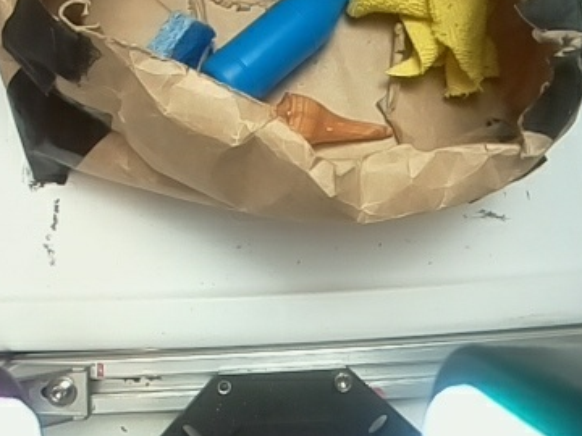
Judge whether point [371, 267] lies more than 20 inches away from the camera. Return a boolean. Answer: False
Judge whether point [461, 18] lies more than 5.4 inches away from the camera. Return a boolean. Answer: True
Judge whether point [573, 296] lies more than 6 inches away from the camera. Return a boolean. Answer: True
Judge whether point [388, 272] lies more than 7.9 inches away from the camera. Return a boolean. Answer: True
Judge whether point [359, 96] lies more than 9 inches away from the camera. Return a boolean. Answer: True
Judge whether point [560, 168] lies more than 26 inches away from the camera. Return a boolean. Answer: False
